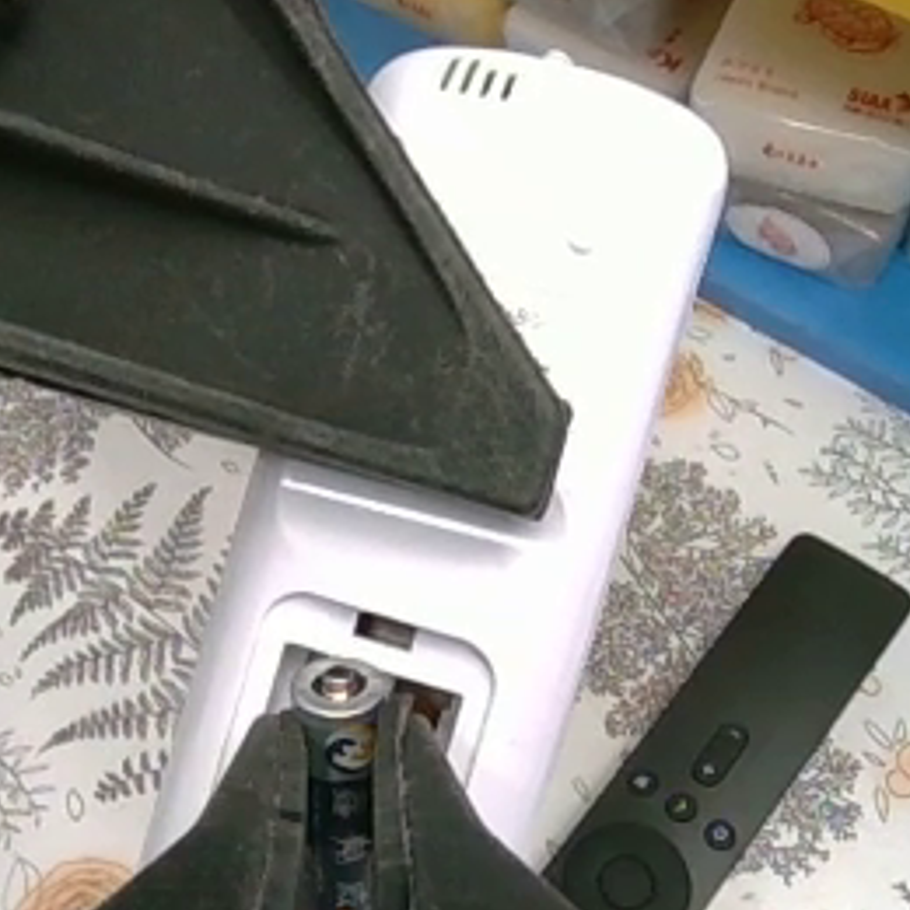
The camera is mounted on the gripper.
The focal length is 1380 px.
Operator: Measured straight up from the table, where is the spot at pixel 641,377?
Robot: 23.2 cm
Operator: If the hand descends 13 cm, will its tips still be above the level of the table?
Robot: yes
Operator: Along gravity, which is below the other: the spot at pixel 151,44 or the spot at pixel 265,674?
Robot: the spot at pixel 265,674
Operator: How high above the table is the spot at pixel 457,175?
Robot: 24.5 cm
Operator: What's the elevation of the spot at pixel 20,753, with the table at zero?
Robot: 0.0 cm
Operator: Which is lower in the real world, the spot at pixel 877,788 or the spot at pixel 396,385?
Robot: the spot at pixel 877,788
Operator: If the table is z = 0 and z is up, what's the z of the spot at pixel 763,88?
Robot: 6.7 cm
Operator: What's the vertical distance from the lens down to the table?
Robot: 36.2 cm
